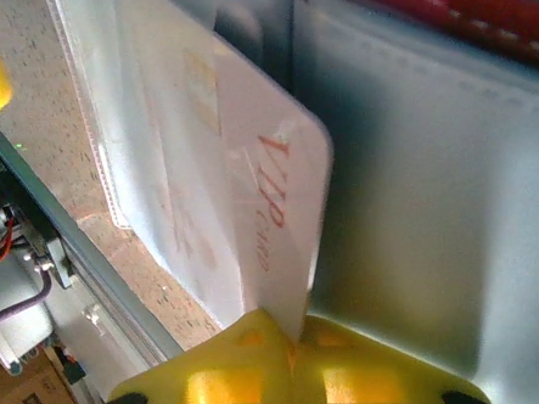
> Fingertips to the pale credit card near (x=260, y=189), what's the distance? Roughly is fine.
approx. 40mm
